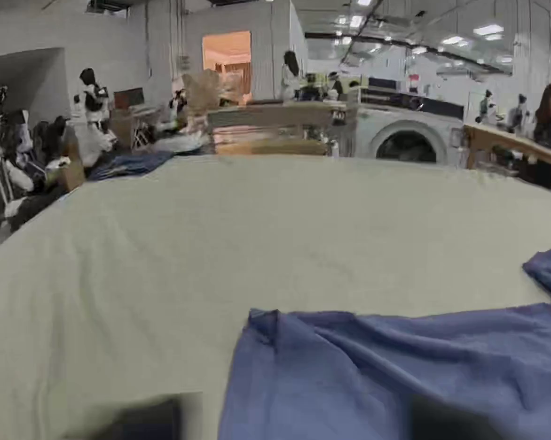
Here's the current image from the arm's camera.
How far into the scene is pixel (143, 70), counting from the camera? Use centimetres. Approximately 496.7 centimetres
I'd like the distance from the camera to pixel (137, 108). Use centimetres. Approximately 469.9 centimetres
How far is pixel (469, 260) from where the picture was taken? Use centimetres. Approximately 34.3 centimetres
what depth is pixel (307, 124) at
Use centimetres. Approximately 153.1 centimetres
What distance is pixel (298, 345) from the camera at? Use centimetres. Approximately 21.9 centimetres
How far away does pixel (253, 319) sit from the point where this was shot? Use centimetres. Approximately 25.5 centimetres
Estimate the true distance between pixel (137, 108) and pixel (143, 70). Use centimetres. Approximately 113.8 centimetres
